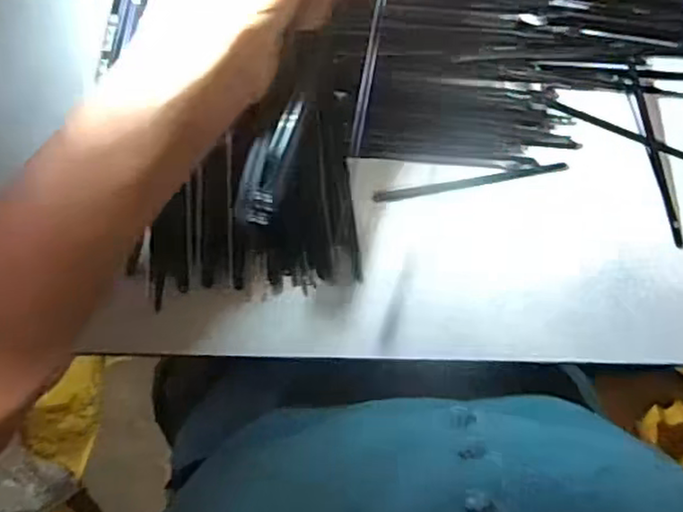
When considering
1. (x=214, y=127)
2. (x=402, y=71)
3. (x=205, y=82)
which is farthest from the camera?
(x=402, y=71)

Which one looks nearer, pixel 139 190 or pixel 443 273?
pixel 139 190

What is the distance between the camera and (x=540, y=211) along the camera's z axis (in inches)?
13.25

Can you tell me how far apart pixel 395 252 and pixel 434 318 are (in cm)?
4.0

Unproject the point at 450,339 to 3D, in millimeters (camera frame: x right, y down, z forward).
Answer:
(56, 43, 341)

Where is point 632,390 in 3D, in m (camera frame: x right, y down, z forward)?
(0.380, 0.176, 0.843)

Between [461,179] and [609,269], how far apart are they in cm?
9.0

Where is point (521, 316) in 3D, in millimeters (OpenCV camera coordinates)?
(94, 32, 339)

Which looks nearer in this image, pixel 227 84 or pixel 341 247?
pixel 227 84

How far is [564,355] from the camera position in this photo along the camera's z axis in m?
0.336

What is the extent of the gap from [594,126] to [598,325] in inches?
4.00

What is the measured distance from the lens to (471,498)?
0.822 feet

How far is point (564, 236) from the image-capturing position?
33.7 centimetres

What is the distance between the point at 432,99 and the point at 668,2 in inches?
5.10

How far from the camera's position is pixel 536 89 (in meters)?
0.330

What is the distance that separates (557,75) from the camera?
32.9 cm

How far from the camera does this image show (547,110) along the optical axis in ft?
1.085

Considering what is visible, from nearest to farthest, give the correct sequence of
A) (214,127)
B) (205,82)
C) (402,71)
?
(205,82) < (214,127) < (402,71)

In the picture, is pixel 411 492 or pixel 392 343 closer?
pixel 411 492

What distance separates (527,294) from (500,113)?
93 mm

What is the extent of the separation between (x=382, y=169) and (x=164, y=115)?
0.420 feet

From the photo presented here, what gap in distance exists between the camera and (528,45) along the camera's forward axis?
325 mm

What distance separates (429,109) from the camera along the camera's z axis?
1.081 feet
